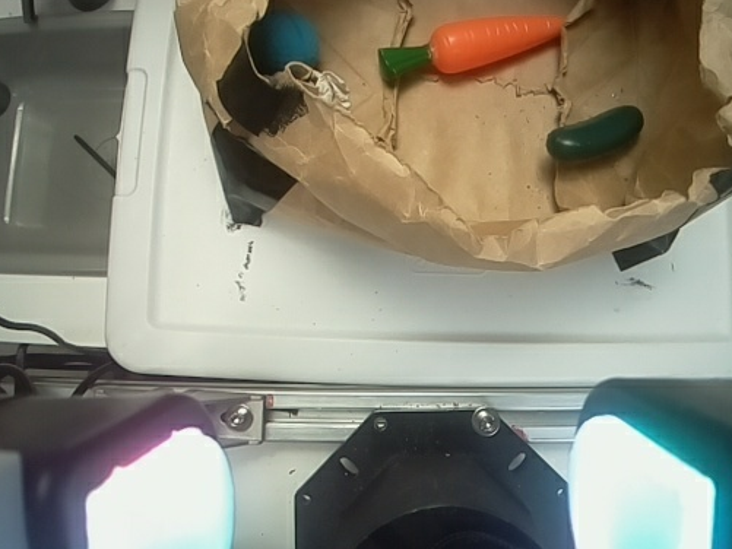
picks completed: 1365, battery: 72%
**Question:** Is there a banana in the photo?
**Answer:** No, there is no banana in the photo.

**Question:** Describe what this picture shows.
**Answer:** An open brown paper bag with black tape on it sits on a white plastic surface, holding a toy carrot, a dark green pickle-shaped object and a round blue object, with parts of a gripper at the bottom of the view.

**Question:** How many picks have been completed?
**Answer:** 1365 picks

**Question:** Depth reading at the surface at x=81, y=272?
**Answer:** 29.4 cm

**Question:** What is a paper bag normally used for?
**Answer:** Carrying or holding items.

